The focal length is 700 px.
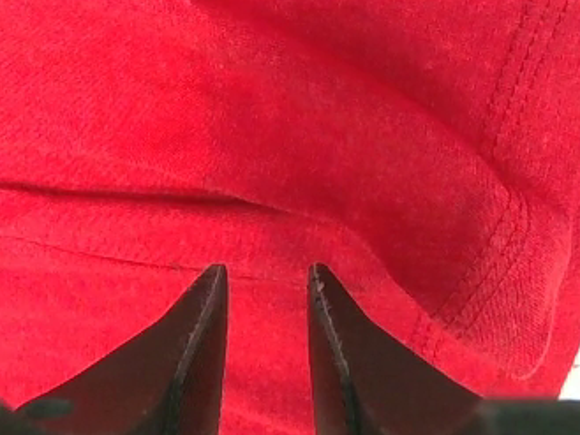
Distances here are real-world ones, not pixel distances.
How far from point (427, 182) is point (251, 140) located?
0.045 meters

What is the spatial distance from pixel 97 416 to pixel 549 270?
112 mm

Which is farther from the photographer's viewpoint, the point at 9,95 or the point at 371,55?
the point at 9,95

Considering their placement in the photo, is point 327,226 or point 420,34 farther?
point 327,226

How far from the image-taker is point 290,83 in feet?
0.519

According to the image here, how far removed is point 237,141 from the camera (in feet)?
0.566

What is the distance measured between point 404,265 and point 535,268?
0.094 ft

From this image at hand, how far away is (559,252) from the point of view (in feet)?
0.512

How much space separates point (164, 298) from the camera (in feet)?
0.663

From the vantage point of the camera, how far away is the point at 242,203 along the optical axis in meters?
0.183

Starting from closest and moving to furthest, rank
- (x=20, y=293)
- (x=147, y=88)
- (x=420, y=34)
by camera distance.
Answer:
(x=420, y=34)
(x=147, y=88)
(x=20, y=293)

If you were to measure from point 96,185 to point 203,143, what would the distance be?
3.5 centimetres

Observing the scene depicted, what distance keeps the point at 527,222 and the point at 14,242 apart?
0.459ft

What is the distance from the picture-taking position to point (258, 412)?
0.216 m

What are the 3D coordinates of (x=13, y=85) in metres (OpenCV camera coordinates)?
(-0.072, -0.034, 0.176)

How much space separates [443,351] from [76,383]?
12.5cm

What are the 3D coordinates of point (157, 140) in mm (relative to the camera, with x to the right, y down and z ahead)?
(-34, -20, 176)

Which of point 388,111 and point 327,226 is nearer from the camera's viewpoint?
point 388,111

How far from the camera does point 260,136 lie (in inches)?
6.71

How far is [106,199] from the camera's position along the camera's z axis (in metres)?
0.188

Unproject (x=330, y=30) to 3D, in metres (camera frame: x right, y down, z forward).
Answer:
(0.009, -0.042, 0.153)

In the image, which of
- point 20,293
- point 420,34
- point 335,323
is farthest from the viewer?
point 20,293

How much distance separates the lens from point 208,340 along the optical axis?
11.2 cm
